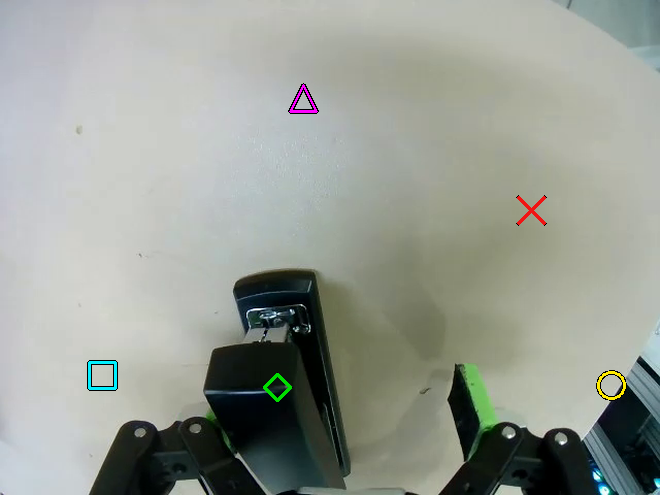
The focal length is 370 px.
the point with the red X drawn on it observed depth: 5.2 in
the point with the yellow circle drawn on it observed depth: 6.3 in
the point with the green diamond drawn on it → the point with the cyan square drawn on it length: 5.4 in
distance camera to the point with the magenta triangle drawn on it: 4.9 in
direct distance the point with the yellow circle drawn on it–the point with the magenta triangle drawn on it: 8.5 in
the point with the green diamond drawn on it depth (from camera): 4.0 in
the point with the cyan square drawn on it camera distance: 6.9 in
